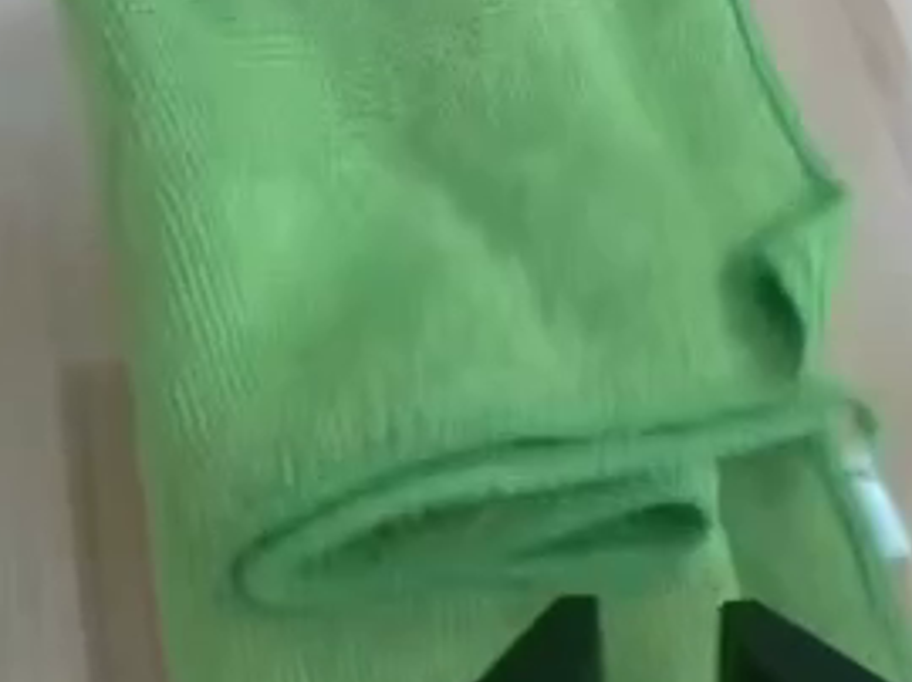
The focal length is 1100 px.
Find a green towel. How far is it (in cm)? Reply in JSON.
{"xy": [434, 481], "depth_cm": 14.2}
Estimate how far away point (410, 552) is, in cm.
14.5
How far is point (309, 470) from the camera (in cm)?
14.0
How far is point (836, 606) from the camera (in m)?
0.18
